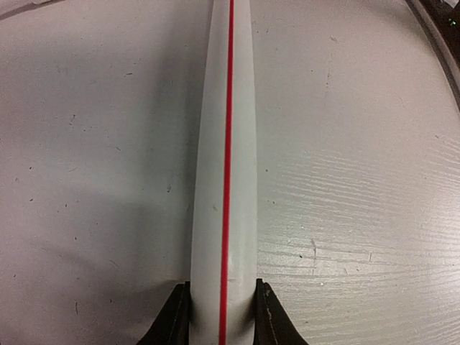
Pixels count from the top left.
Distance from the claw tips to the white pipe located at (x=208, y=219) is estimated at 3.3 centimetres.
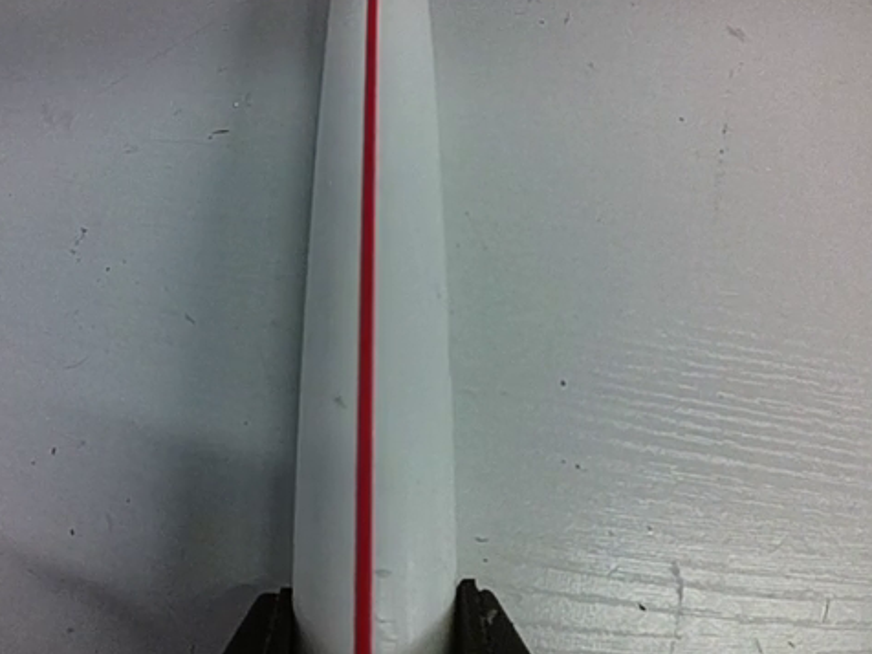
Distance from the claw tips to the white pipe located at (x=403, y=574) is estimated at 1.1 centimetres.
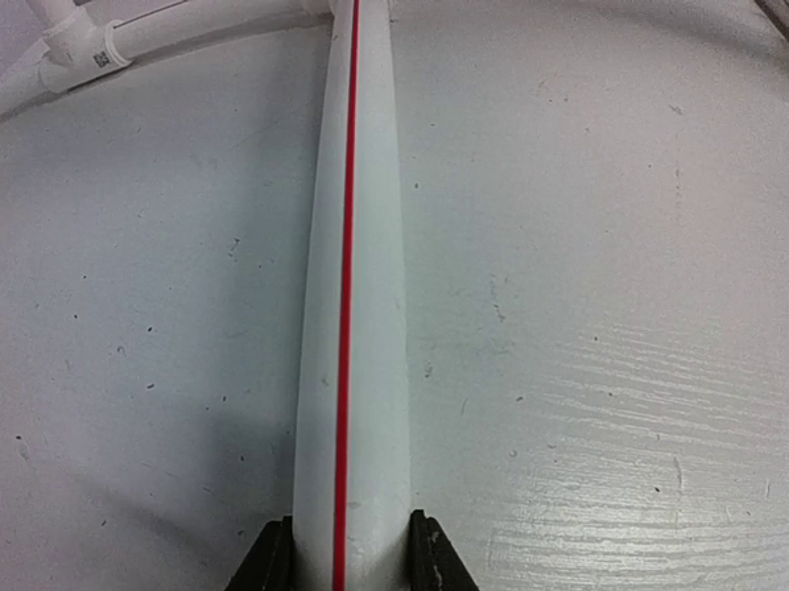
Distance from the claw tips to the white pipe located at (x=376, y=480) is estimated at 1.5 centimetres.
